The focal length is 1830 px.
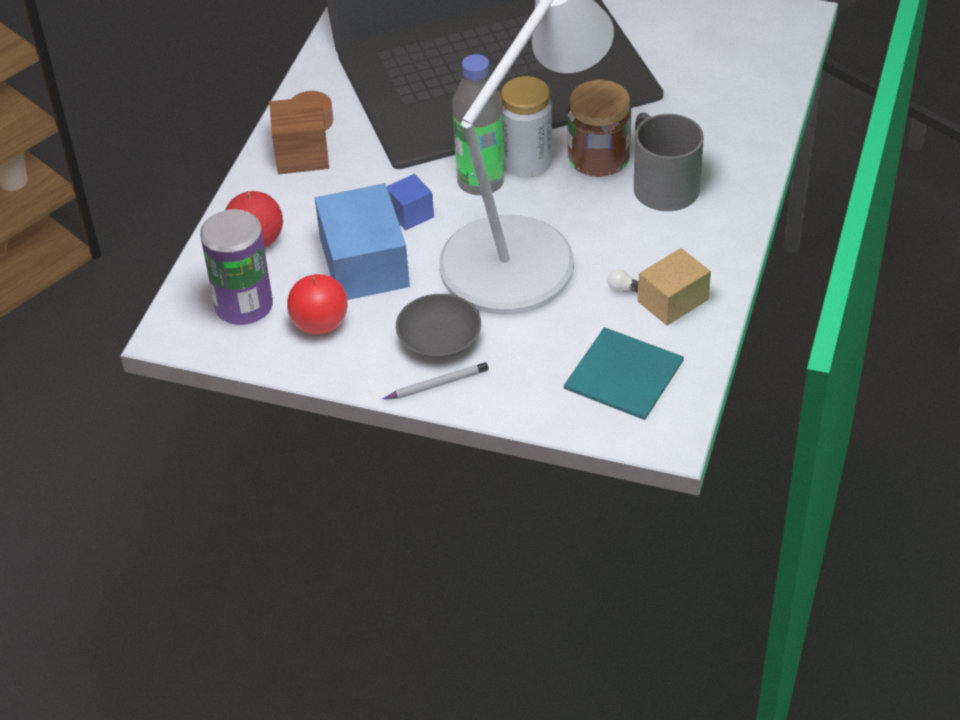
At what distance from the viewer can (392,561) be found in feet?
9.49

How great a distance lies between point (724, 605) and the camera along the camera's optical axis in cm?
281.5

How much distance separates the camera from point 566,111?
2254mm

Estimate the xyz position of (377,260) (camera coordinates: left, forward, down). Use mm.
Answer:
(114, 2031, -110)

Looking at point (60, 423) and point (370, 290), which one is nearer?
point (370, 290)

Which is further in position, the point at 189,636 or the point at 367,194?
the point at 189,636

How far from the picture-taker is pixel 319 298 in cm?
198.7

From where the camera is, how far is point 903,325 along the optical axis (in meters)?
3.20

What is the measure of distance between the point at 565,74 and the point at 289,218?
40.9cm

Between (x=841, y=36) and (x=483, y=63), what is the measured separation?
1134 millimetres

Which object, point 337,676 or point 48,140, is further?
point 48,140

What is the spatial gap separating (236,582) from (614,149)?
3.544 feet

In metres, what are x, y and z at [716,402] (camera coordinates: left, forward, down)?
(-0.251, 1.943, 0.045)

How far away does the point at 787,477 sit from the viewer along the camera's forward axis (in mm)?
2979

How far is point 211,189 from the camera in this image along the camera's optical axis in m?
3.50

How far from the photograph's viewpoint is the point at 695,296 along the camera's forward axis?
2.02m

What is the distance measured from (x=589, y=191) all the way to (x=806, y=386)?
0.54m

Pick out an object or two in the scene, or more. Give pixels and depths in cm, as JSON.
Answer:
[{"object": "box", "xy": [363, 241], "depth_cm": 203.1}, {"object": "bowl", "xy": [438, 325], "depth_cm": 202.8}]
